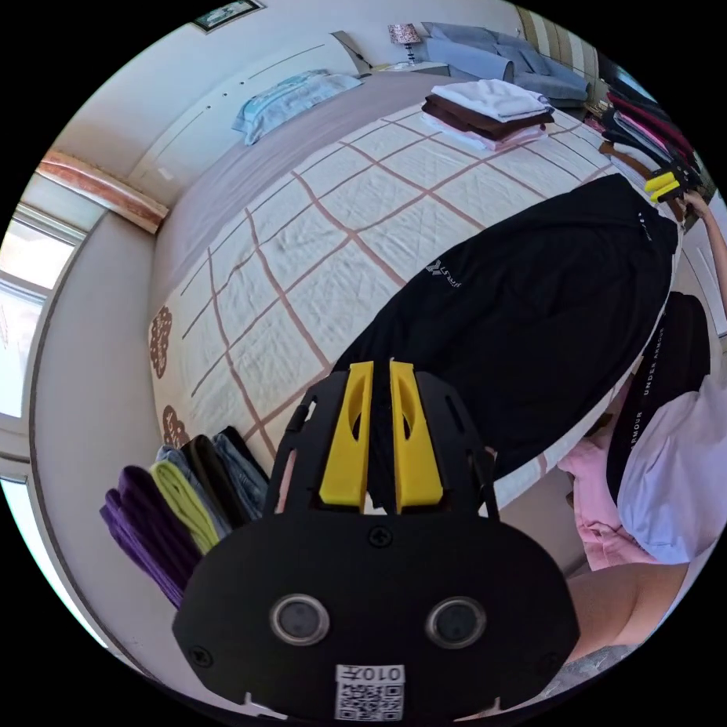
farther object (the spot at x=247, y=318 | the spot at x=225, y=219): the spot at x=225, y=219
dist the spot at x=475, y=233 to the spot at x=262, y=428: 50.8 cm
distance to the spot at x=427, y=231 minus distance to the spot at x=544, y=468: 9.8 cm
the spot at x=237, y=402 vs the spot at x=475, y=233 nearer: the spot at x=475, y=233
the spot at x=262, y=428 depth value: 37.2 cm
